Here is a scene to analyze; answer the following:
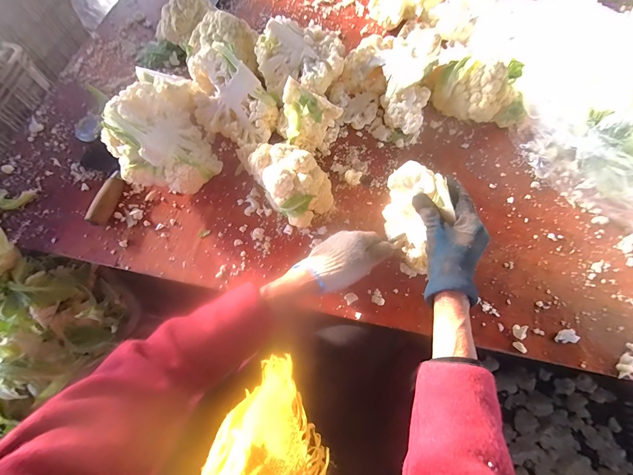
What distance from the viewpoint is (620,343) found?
0.419m

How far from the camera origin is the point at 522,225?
1.602 ft

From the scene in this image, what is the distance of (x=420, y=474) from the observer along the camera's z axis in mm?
300

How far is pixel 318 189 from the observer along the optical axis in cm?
45.4

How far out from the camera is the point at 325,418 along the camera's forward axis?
399mm

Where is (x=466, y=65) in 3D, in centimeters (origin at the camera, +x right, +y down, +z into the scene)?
(25.6, -29.4, 49.6)

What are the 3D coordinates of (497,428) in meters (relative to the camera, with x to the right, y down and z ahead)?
(0.185, 0.194, 0.296)

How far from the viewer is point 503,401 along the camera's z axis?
69.8cm

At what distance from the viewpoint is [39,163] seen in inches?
21.33

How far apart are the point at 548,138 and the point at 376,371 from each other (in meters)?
0.514

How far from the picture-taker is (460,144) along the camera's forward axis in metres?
0.546

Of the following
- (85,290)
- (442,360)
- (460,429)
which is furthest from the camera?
(85,290)

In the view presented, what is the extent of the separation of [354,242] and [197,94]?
1.211 feet

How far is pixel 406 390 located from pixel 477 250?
0.690 ft

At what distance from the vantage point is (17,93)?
0.779 meters

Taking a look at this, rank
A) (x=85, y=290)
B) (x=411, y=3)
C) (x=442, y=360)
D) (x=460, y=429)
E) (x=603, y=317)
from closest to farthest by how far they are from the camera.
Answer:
(x=460, y=429), (x=442, y=360), (x=603, y=317), (x=85, y=290), (x=411, y=3)

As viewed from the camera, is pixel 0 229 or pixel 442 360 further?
pixel 0 229

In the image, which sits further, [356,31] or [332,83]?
[356,31]

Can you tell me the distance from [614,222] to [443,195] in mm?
345

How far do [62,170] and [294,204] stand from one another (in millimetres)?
445

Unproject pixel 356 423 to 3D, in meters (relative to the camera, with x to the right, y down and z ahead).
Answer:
(0.054, 0.253, 0.395)

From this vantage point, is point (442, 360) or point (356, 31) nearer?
point (442, 360)

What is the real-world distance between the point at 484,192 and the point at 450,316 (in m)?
0.273
